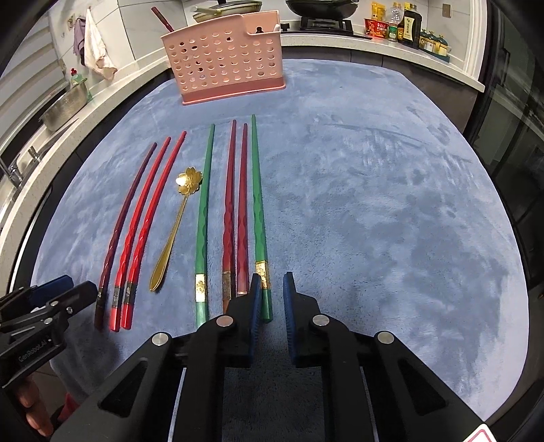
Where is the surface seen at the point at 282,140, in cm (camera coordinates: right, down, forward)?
(1.0, -9.5, 21.2)

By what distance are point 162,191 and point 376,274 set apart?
20.7 centimetres

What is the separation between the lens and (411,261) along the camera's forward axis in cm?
12.9

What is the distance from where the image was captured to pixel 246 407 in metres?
0.092

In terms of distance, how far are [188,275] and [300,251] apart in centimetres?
8.3

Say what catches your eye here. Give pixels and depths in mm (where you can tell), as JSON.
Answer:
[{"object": "pink perforated holder", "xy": [224, 64], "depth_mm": 249}, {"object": "stove", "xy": [324, 25]}, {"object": "dark utensil handle", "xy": [161, 17]}]

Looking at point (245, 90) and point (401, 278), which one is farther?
point (245, 90)

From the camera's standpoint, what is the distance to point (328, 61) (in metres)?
0.389

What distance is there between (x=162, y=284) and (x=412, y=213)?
0.209 metres

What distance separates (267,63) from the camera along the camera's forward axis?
0.253m

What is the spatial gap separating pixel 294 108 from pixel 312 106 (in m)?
0.026

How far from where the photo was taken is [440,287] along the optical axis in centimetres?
11.5

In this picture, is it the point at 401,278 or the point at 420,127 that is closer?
the point at 401,278

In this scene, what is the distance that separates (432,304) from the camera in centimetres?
11.0

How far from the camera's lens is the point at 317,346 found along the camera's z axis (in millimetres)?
64

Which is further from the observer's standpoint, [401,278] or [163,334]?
[401,278]

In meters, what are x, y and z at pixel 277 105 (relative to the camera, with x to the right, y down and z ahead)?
(0.005, -0.173, 0.260)

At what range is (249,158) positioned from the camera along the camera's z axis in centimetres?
20.2
